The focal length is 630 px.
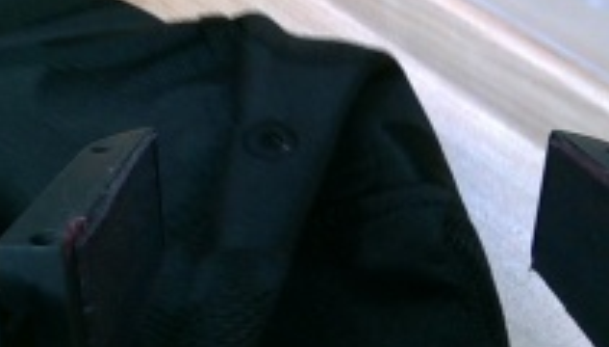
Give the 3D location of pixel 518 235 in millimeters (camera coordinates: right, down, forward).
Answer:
(56, 16, 165)

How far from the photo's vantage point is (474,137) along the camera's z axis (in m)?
0.18

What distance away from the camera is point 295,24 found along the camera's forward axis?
0.21 m

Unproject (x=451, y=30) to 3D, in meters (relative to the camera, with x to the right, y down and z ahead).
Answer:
(0.047, -0.045, 0.197)

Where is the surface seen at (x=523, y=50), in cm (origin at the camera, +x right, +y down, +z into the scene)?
(6.7, -3.7, 19.0)

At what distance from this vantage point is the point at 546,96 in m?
0.18

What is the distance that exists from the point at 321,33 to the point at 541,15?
6.7cm

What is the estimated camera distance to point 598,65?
18.1 centimetres

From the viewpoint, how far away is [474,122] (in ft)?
0.59

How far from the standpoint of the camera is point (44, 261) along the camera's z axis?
0.07 metres

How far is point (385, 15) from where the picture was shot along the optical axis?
0.670 ft

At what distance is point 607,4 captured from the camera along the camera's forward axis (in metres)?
0.17

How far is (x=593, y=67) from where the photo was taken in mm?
182

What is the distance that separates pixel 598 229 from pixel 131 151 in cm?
6.7
